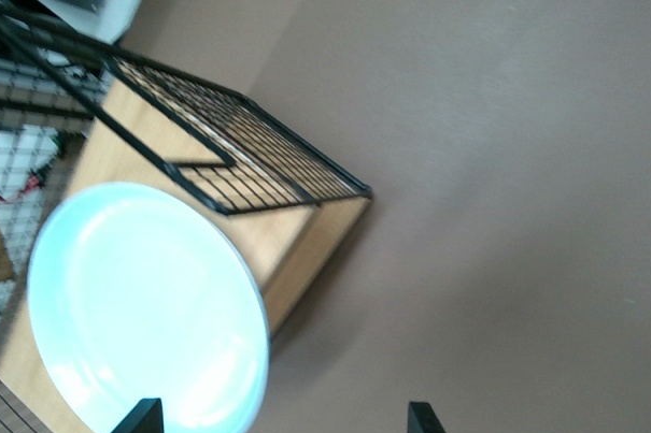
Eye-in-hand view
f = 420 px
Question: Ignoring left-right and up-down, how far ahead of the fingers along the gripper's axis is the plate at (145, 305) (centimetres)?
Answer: 11.8 cm

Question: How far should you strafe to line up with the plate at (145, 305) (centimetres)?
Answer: 10.3 cm to the left

